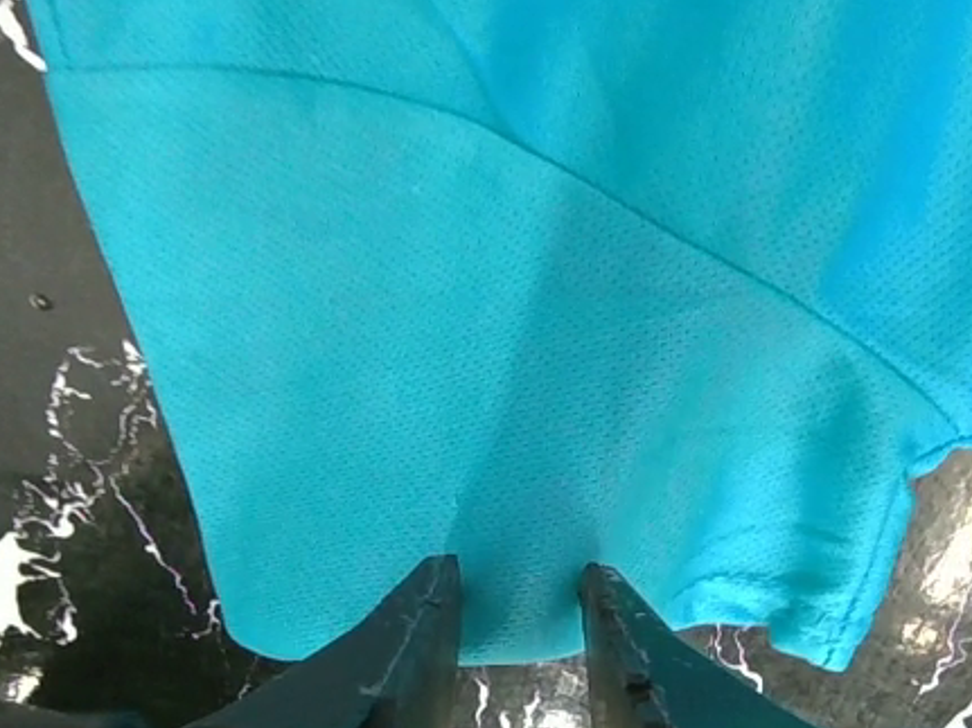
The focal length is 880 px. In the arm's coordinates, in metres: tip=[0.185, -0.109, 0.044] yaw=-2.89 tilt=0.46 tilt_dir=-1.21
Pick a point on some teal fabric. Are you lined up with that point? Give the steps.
Teal fabric: at (540, 253)
Going straight down, the gripper lands at: (525, 552)
Offset right in the picture ≈ 0.001 m
Offset up in the picture ≈ 0.052 m
Picture right, in the arm's axes = (cos(yaw), sin(yaw)) = (cos(-2.89), sin(-2.89)) = (-0.969, -0.249)
Picture up, in the arm's axes = (-sin(yaw), cos(yaw)) = (0.249, -0.969)
Move = offset right · picture right + offset up · picture up = 0.001 · (-0.969, -0.249) + 0.052 · (0.249, -0.969) = (0.012, -0.051) m
Target = tip + move = (0.185, -0.109) + (0.012, -0.051) = (0.197, -0.160) m
Length of the move = √(0.012² + (-0.051)²) = 0.052 m
Lined up (within 0.02 m)? 0.052 ≥ 0.02, so no
